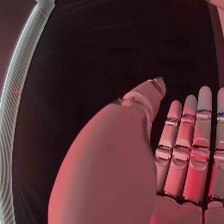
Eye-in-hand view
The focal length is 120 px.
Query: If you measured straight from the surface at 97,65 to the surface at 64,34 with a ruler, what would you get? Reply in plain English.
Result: roughly 24.2 in
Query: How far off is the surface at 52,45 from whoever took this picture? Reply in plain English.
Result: Somewhere near 44.9 in.
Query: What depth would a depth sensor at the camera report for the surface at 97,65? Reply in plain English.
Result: 32.0 in or so.
